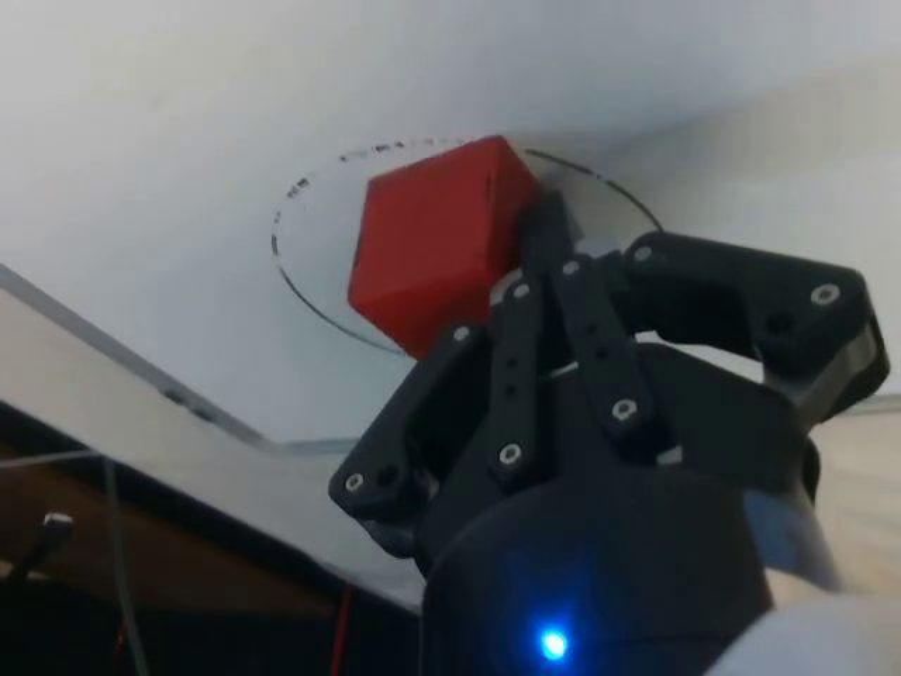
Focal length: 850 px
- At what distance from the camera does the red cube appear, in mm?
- Somewhere near 242mm.
